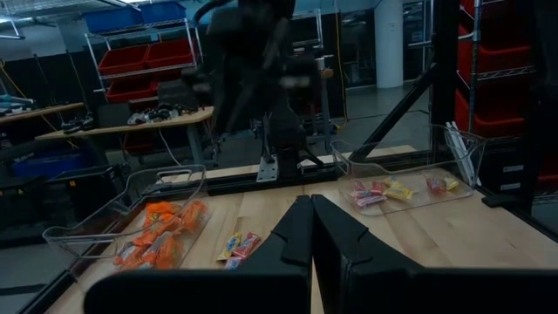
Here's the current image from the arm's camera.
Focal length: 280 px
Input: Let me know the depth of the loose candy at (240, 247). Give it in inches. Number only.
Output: 18.1
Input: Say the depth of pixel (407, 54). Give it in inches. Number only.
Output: 183.5
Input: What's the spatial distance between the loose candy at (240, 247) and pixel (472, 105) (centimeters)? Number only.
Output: 144.3
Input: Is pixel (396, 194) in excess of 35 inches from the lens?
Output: No
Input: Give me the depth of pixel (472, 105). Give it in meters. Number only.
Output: 1.395
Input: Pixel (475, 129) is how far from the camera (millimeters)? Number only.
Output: 1430
